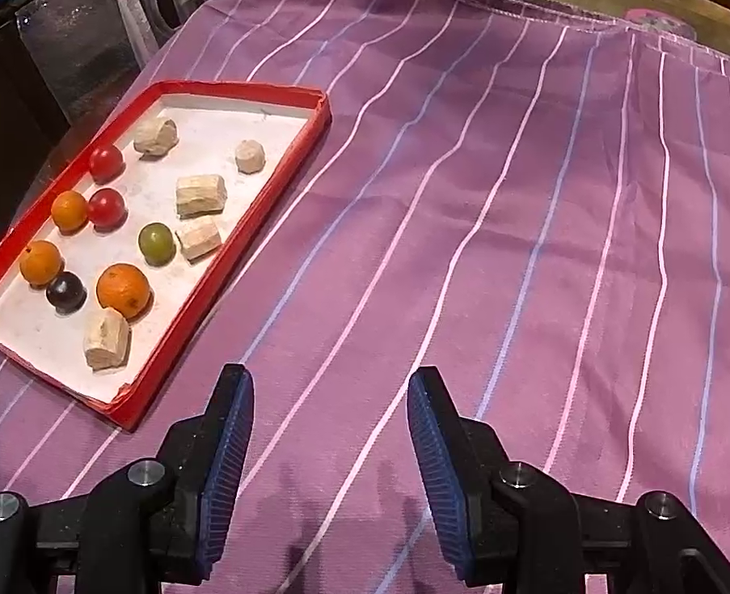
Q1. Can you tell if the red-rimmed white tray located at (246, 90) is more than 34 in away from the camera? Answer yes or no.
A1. no

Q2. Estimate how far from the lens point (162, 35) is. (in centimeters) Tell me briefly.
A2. Measured from the camera, point (162, 35) is 53.8 cm away.

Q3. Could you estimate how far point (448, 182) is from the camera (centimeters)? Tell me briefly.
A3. From the lens, point (448, 182) is about 33.1 cm away.

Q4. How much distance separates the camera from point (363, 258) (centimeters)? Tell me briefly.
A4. Point (363, 258) sits 30.9 cm from the camera.

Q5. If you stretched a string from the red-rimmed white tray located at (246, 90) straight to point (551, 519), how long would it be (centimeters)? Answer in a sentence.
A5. The real-world distance between the red-rimmed white tray located at (246, 90) and point (551, 519) is approximately 42.8 cm.

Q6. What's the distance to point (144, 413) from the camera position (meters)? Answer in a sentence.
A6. From the viewpoint of this photo, point (144, 413) is 0.261 m away.

